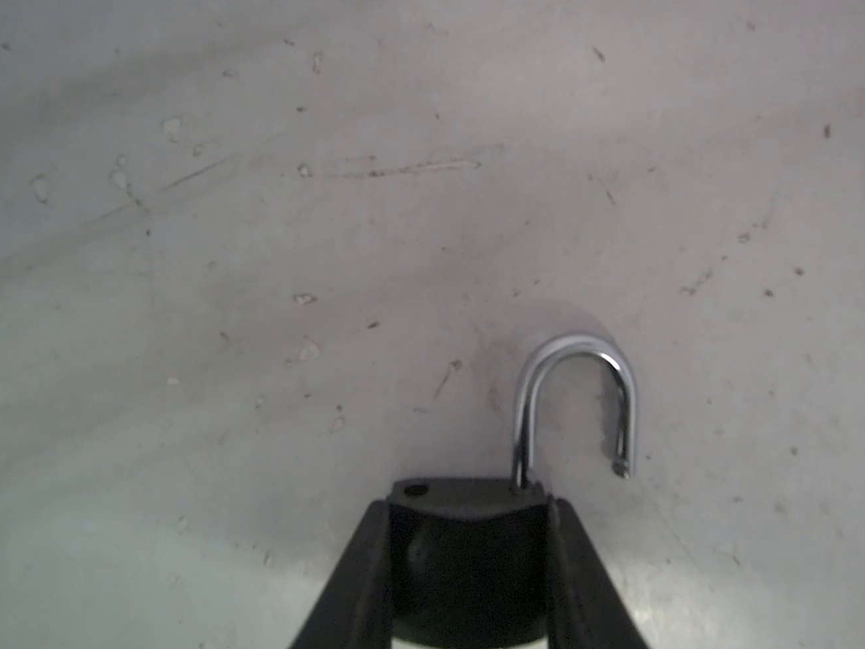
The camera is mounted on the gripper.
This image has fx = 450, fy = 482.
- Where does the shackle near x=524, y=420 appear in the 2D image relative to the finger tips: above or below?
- Above
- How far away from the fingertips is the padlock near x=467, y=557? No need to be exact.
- Around 1cm
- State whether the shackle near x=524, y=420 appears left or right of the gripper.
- Right
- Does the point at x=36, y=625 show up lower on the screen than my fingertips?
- Yes
